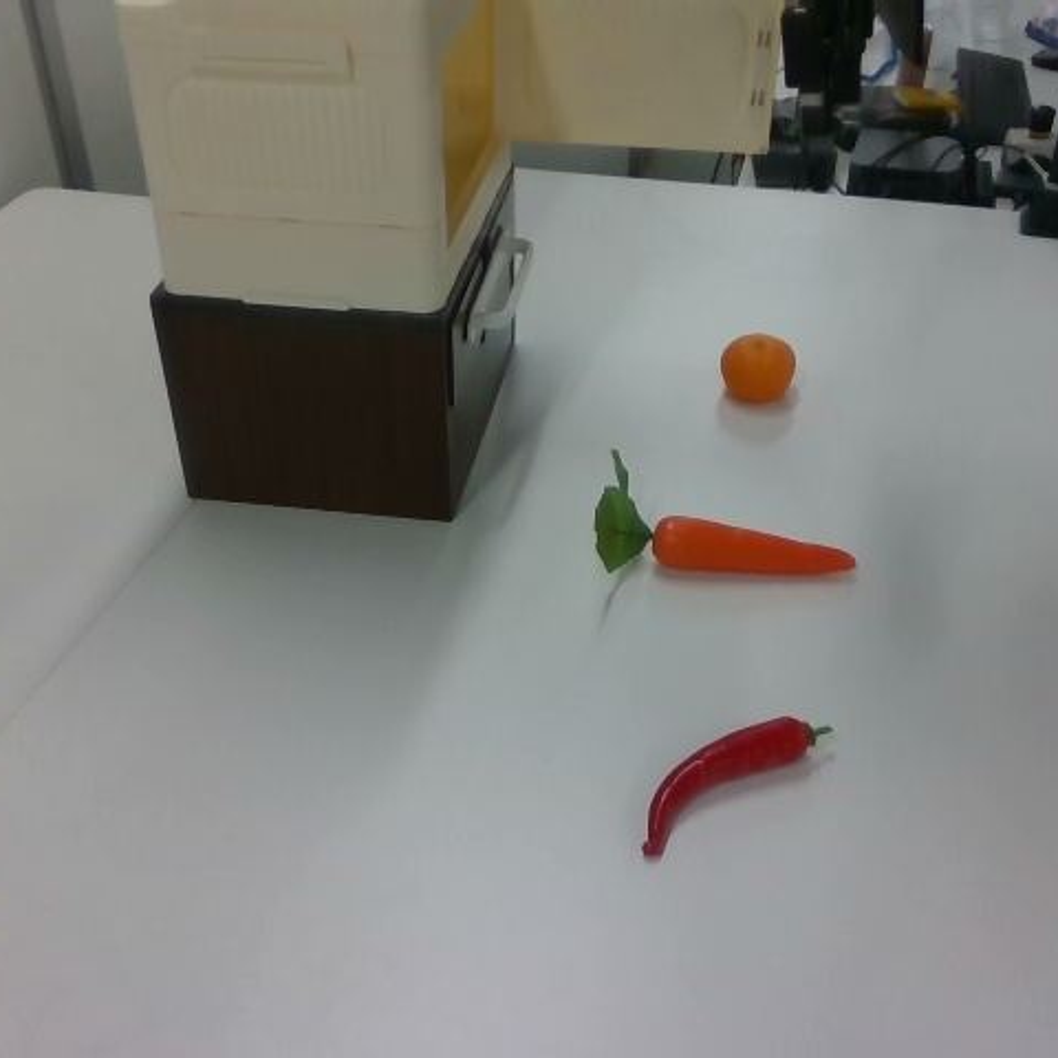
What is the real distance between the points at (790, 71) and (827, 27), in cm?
4.6
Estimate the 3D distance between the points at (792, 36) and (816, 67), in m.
0.029
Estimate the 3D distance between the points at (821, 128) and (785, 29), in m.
0.088
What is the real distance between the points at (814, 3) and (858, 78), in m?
0.116
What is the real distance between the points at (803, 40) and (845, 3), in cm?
4.7
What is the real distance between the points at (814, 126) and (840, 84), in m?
0.085
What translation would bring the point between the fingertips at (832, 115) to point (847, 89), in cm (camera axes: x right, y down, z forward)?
1.8, -2.7, 1.8
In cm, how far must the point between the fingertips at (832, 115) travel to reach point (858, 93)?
3.8
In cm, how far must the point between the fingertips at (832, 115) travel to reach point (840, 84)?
3.8
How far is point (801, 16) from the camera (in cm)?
99.1
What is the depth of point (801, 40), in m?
1.009
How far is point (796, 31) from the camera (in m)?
0.998
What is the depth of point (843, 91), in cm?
111.2
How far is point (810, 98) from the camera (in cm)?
104.2
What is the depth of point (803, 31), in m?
0.996
